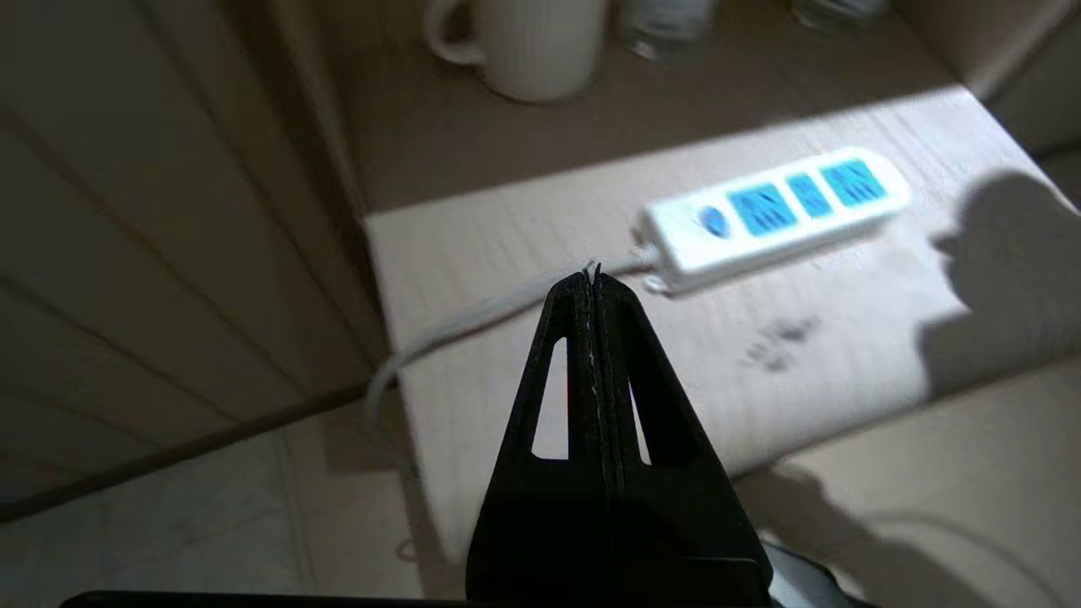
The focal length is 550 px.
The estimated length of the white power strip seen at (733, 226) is 167 mm.
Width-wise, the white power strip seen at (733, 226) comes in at 57 mm.
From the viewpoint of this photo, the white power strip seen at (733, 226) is 332 mm away.
